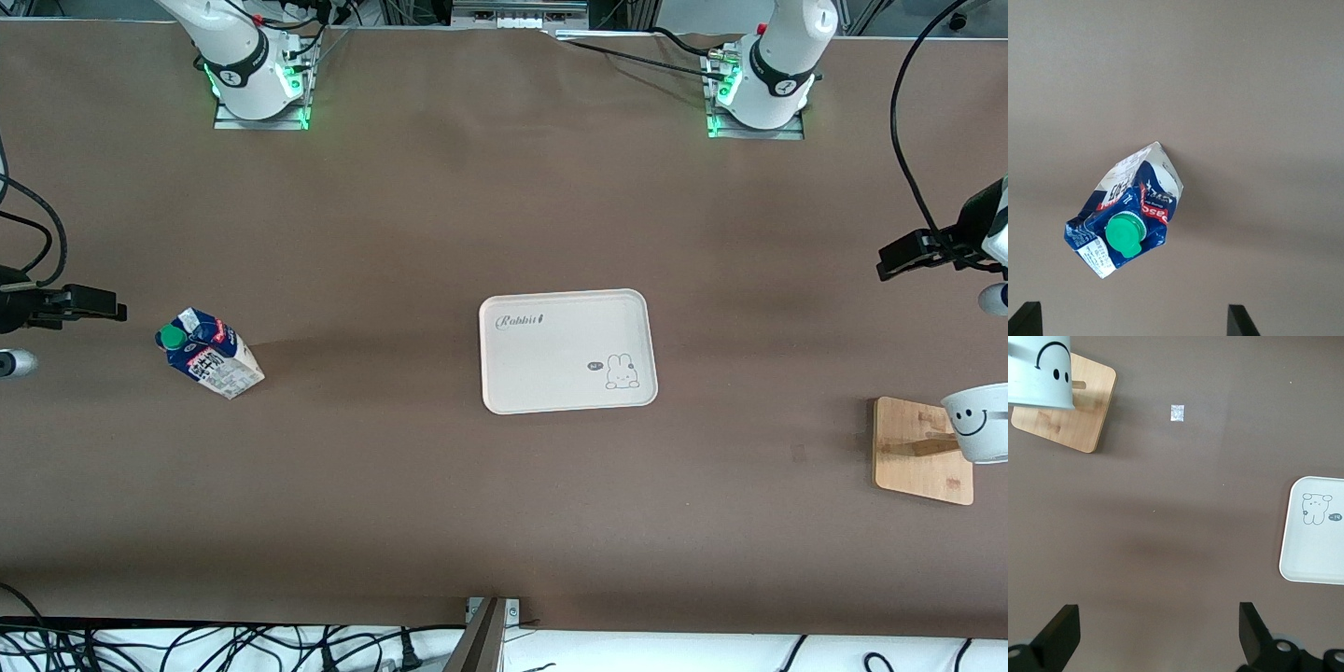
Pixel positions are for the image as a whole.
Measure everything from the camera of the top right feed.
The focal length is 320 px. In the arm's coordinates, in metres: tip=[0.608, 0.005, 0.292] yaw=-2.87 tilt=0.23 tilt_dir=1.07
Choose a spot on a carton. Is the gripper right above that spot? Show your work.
Carton: pixel (1126, 221)
Where the gripper would land: (1165, 228)
Gap right in the picture ≈ -0.029 m
Gap up in the picture ≈ 0.013 m
Picture right, in the arm's axes = (cos(yaw), sin(yaw)) = (cos(-2.87), sin(-2.87)) = (-0.963, -0.268)
Picture up, in the arm's axes = (-sin(yaw), cos(yaw)) = (0.268, -0.963)
Move = gap right × picture right + gap up × picture up = -0.029 × (-0.963, -0.268) + 0.013 × (0.268, -0.963) = (0.031, -0.005) m
New position = tip + move = (0.608, 0.005) + (0.031, -0.005) = (0.639, 0.000) m
Distance to move = √(0.031² + (-0.005)²) = 0.031 m
Lined up (within 0.02 m)? 0.031 ≥ 0.02, so no
